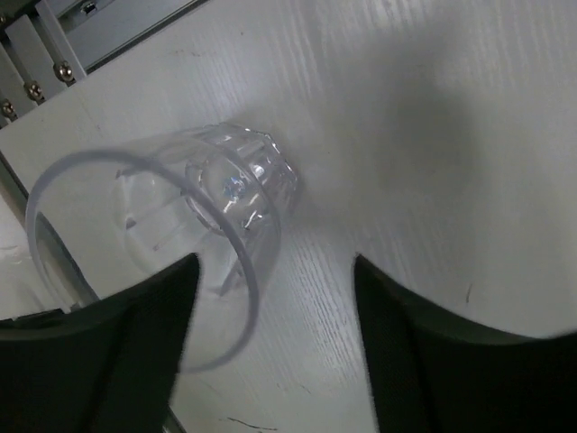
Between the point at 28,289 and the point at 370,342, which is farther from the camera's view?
the point at 28,289

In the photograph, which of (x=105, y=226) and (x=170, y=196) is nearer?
(x=170, y=196)

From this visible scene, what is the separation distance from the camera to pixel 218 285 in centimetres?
22.0

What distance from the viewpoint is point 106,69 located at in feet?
0.60

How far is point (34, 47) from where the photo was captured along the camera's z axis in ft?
0.63

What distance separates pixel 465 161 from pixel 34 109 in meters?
0.24

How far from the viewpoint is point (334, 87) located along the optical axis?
158 millimetres

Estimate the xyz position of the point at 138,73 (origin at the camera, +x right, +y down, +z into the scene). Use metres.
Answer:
(-0.076, -0.074, 0.179)

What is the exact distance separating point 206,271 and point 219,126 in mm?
89

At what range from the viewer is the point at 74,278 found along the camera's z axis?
0.25 metres

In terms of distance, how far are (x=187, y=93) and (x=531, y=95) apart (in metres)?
0.15

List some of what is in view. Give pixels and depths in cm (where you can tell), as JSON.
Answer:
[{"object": "metal frame rail", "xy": [54, 54], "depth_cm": 19.1}, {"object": "clear glass cup", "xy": [226, 193]}]

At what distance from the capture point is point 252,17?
0.15 metres

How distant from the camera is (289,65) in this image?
15.9cm

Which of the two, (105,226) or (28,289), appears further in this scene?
(28,289)

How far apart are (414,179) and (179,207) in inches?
5.01

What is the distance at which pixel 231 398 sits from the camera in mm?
264

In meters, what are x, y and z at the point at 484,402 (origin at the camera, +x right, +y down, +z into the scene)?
(0.030, 0.028, 0.053)
